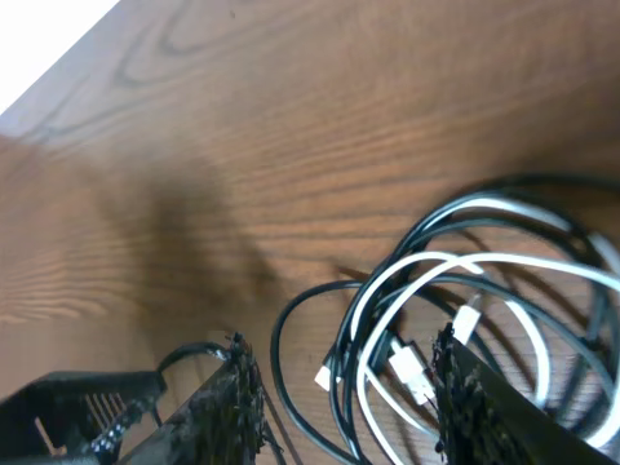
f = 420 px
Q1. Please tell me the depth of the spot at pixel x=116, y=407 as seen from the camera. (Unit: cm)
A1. 27.1

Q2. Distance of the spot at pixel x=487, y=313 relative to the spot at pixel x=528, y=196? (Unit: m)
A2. 0.055

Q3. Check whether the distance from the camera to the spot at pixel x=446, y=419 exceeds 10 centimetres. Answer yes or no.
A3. No

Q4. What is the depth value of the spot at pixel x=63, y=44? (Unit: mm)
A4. 560

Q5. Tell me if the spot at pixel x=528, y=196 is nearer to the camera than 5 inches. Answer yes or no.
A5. No

